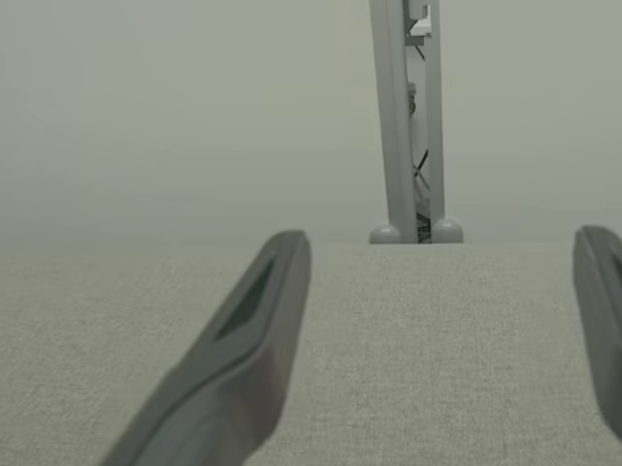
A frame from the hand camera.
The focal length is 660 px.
closer one? point (342, 250) / point (480, 332)
Options: point (342, 250) | point (480, 332)
Answer: point (480, 332)
Compute the depth of point (582, 406) in camera coordinates.
Options: 68 mm | 680 mm | 316 mm | 147 mm
Answer: 316 mm
Work out how far point (39, 278) is from the camera's viewpoint.
Options: 533 mm | 305 mm
Answer: 533 mm
Say which is nearer to the lens: point (84, 340) or point (261, 227).
Options: point (84, 340) | point (261, 227)
Answer: point (84, 340)
